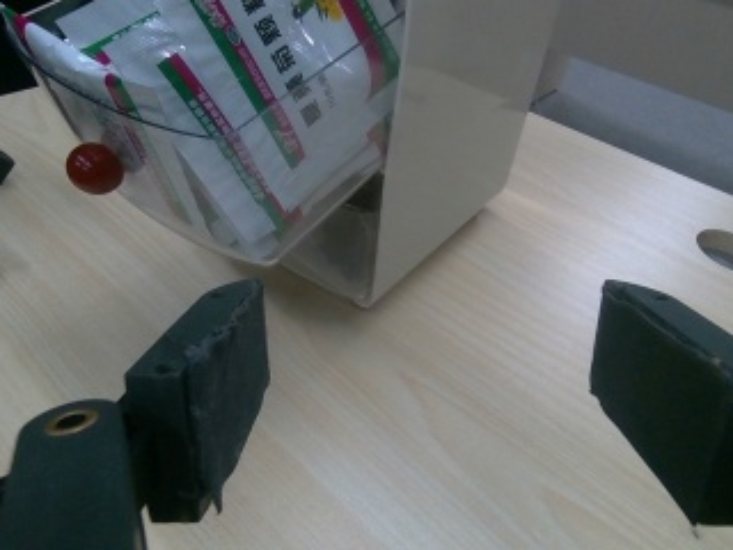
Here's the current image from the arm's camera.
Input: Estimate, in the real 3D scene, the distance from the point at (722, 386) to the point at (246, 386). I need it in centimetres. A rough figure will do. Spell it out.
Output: seven centimetres
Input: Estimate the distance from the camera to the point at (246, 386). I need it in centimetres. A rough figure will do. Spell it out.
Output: nine centimetres
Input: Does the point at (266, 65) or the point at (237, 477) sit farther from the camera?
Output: the point at (237, 477)
